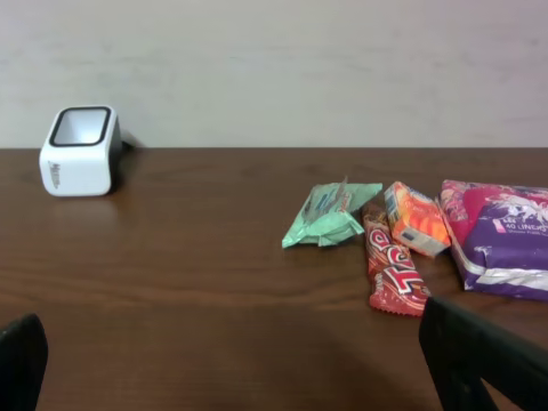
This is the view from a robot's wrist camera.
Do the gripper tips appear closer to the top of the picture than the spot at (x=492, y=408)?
Yes.
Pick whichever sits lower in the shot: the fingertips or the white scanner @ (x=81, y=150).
The fingertips.
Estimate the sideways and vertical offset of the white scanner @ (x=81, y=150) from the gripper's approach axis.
7.1 inches to the left, 2.3 inches down.
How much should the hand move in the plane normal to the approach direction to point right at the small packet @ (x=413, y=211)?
7.4 inches to the right, 3.5 inches down.
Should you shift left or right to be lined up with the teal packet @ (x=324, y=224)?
Right.
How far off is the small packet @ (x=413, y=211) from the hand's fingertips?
About 13.2 inches.
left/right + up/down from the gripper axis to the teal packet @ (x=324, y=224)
3.9 inches to the right, 3.9 inches down.
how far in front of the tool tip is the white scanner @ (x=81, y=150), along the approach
About 14.7 inches.
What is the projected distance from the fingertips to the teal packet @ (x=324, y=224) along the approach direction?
About 10.1 inches.
